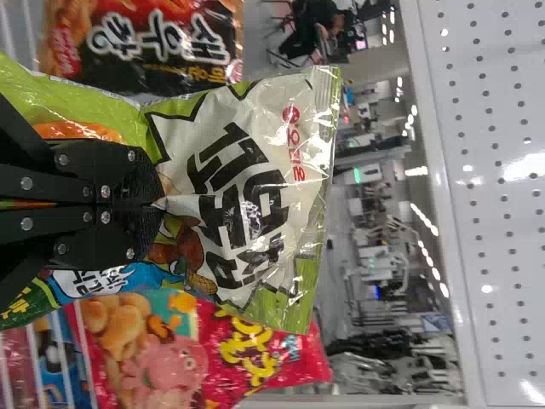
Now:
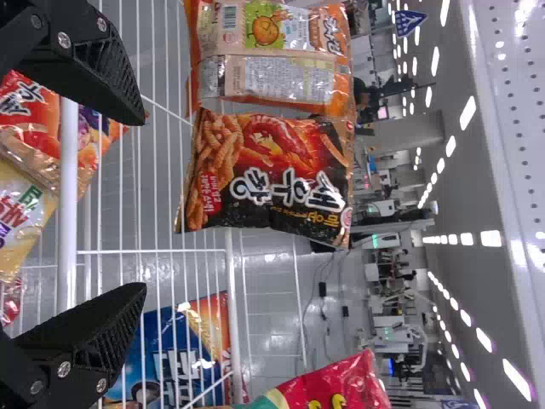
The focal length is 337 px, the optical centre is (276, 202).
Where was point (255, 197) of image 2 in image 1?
[119, 50]
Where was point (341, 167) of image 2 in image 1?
[226, 11]
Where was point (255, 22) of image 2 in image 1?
out of view
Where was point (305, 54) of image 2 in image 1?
out of view
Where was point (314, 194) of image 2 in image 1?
[192, 44]
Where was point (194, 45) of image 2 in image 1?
out of view
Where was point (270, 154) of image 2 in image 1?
out of view
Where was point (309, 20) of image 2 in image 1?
out of view
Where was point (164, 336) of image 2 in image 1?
hidden
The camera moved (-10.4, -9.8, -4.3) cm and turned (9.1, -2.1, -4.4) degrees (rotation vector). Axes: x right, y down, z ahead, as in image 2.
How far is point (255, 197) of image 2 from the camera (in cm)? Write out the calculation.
Same point in image 1: (119, 50)
Lens distortion: small
With the camera's turn undone = (119, 50) rotated by (-9.1, 2.1, 4.4) degrees = (151, 102)
Parallax in x = 151 − 255 = -104 px
Pixels from centre = 151 − 276 = -125 px
Depth = (focal length × move right − pixels from centre × move ahead) ÷ parallax = (337 × (-10.4) − (-125) × (-4.3)) ÷ (-104) = (-3504.8 − 537.5) ÷ (-104) = -4042.3 ÷ (-104) = 38.9 cm
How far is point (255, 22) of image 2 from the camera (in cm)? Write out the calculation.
Same point in image 1: out of view, so can't triangulate
Estimated depth ≈ 42.2 cm
